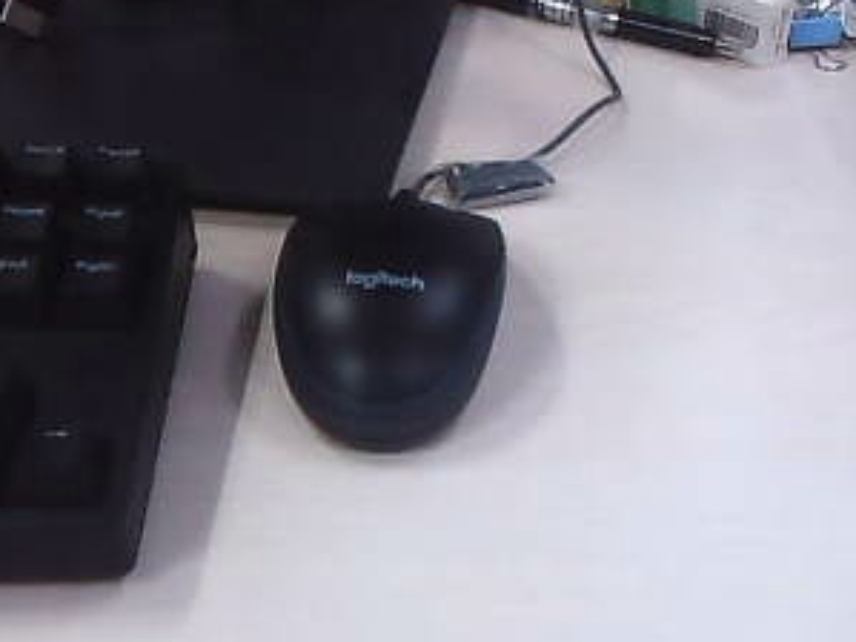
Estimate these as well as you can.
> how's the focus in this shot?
soft and a bit blurry
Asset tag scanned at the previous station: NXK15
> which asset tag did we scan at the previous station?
The asset tag scanned there was NXK15.
> I'd like to know the width of the mouse @ [390, 316].
Approximately 60 millimeters
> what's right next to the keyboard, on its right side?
a black Logitech mouse
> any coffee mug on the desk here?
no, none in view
